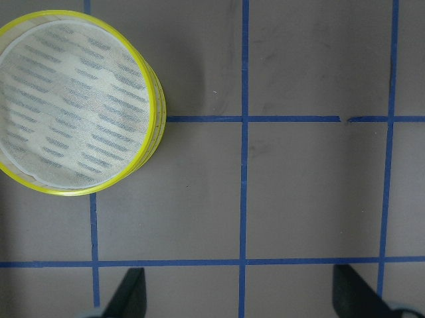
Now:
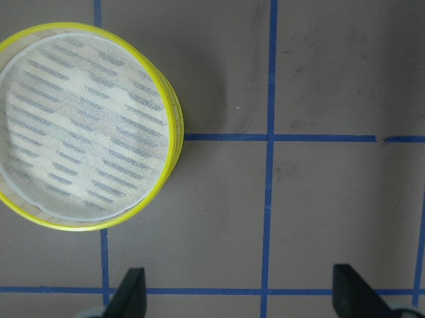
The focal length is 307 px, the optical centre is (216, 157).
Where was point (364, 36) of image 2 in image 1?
[326, 26]
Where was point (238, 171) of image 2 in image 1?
[216, 149]
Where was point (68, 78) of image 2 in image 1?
[60, 61]
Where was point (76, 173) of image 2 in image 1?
[67, 147]
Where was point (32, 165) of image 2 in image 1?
[27, 140]
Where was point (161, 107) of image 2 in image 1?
[143, 86]
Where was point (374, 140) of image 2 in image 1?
[339, 120]
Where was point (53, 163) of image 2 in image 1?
[46, 137]
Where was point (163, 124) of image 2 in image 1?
[145, 101]
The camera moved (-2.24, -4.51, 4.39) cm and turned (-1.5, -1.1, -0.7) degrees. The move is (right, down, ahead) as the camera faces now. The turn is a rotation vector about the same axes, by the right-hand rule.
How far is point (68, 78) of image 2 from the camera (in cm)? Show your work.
Same point in image 1: (60, 61)
Lens distortion: small
Corrected for the turn = (60, 61) rotated by (1.5, 1.1, 0.7) degrees = (67, 51)
Shift in y = 51 - 78 = -27 px
Pixels from centre = 51 - 157 = -106 px
Depth = (focal length * move down - pixels from centre * move ahead) / shift = (307 * (-4.51) - (-106) * 4.39) / (-27) = (-1384.57 - (-465.34)) / (-27) = -919.23 / (-27) = 34.0 cm
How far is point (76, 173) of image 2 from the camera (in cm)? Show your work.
Same point in image 1: (67, 147)
Lens distortion: small
Corrected for the turn = (67, 147) rotated by (1.5, 1.1, 0.7) degrees = (74, 137)
Shift in y = 137 - 173 = -36 px
Pixels from centre = 137 - 157 = -20 px
Depth = (focal length * move down - pixels from centre * move ahead) / shift = (307 * (-4.51) - (-20) * 4.39) / (-36) = (-1384.57 - (-87.8)) / (-36) = -1296.77 / (-36) = 36.0 cm
